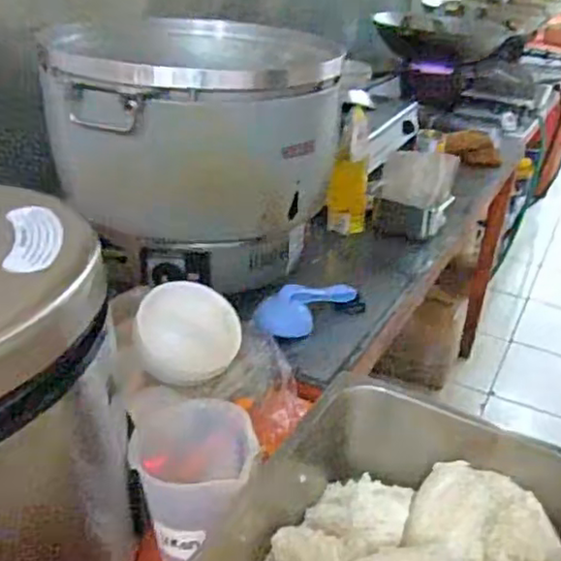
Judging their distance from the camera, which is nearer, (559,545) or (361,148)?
(559,545)

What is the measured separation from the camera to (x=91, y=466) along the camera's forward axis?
55.9cm

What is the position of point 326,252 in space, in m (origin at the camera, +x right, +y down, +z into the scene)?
(0.098, -0.058, 1.371)

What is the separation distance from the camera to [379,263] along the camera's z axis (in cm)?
133.8

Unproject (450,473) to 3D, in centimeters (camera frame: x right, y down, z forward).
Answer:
(17.6, 20.0, 65.4)

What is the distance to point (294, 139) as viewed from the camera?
96.5cm

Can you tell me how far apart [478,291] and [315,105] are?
5.037ft

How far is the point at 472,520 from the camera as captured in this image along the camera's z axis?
2.017 feet

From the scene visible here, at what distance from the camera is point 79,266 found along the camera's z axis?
1.606 ft

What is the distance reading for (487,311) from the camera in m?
2.787

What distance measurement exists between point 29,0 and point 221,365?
90.7cm

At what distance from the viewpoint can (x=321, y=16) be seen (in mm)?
2468

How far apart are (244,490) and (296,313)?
488 millimetres

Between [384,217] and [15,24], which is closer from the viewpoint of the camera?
[15,24]

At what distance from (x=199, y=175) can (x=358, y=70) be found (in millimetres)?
971

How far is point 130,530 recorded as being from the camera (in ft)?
1.966

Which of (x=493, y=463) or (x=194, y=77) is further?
(x=194, y=77)

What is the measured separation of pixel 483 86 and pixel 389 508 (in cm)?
207.1

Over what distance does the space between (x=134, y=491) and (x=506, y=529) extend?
36.8 cm

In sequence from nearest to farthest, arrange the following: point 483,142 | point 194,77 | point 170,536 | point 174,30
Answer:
point 170,536 < point 194,77 < point 174,30 < point 483,142

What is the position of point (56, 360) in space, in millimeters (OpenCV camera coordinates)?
(-153, 56, 456)

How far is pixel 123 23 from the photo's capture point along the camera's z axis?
1.583 meters

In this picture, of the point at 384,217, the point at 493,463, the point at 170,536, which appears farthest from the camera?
the point at 384,217
